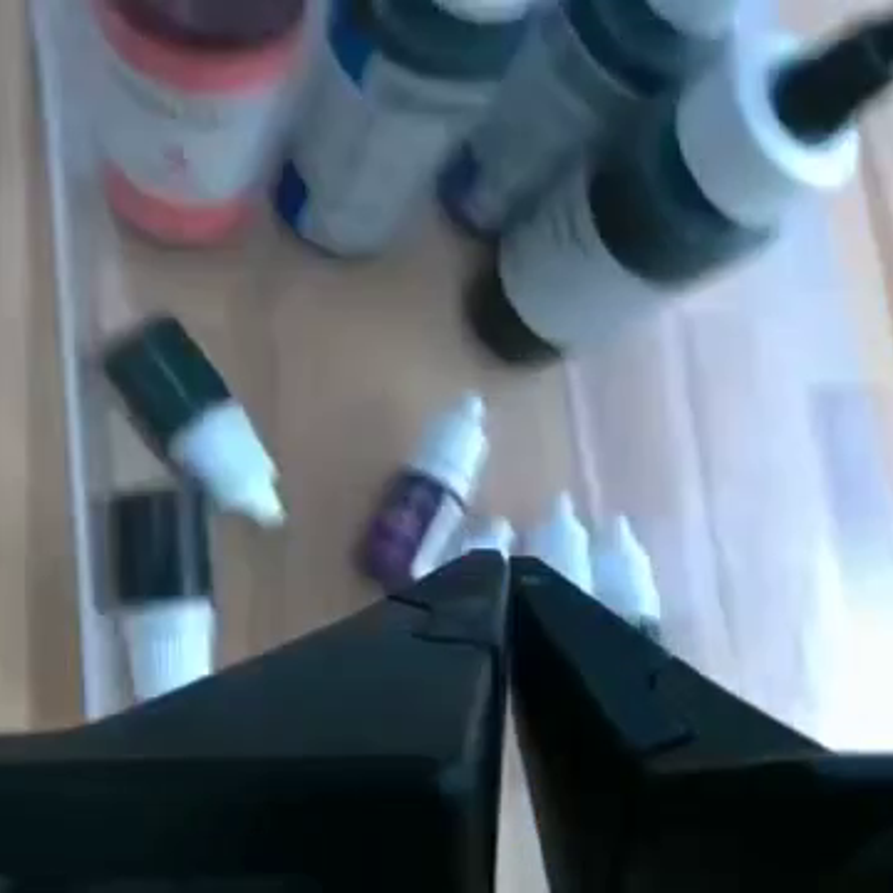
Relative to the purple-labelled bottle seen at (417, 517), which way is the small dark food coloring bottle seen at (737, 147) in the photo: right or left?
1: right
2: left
1
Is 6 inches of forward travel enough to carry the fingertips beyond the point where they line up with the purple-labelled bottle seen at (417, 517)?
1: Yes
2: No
1
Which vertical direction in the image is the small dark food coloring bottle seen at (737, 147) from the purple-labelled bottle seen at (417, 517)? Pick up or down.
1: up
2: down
1
